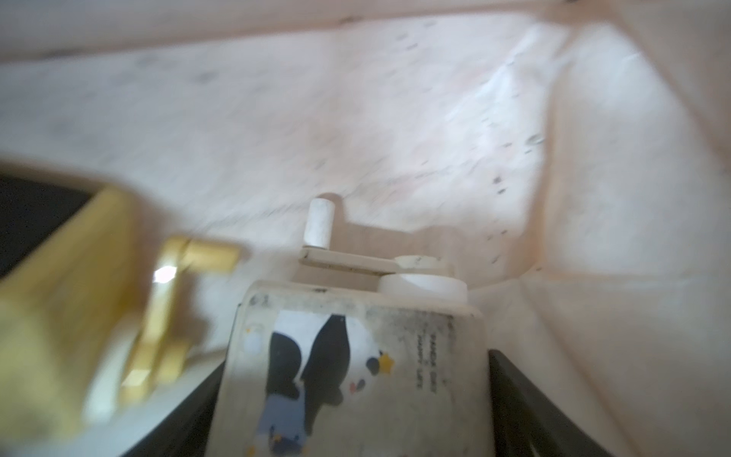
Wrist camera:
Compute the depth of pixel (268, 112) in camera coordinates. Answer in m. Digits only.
0.083

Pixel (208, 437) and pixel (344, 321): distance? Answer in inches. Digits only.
1.6

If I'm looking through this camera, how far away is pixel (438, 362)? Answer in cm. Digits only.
6.6

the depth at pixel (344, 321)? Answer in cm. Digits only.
6.4

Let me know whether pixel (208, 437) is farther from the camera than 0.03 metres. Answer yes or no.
yes

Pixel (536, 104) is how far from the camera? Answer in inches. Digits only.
3.7

